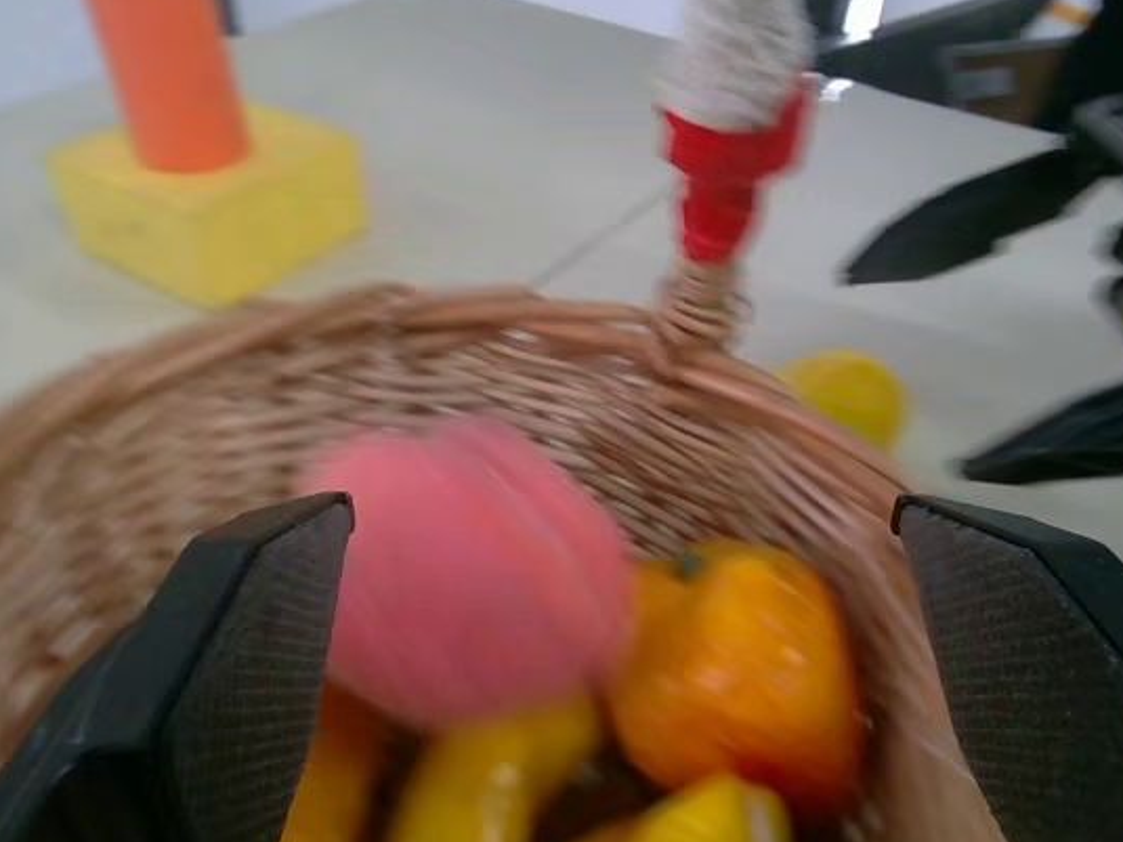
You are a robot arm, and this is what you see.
Seen from the camera, does reaching the orange fruit at x=746, y=672 from its left put the hand between the yellow fruits and the orange fruit at x=746, y=672? yes
Once the picture is given a quarter turn to the left, is the yellow fruits positioned lower or higher than the orange fruit at x=746, y=672? lower
If this image loads line by line from the top down, which of the orange fruit at x=746, y=672 or the yellow fruits appears on screen first? the orange fruit
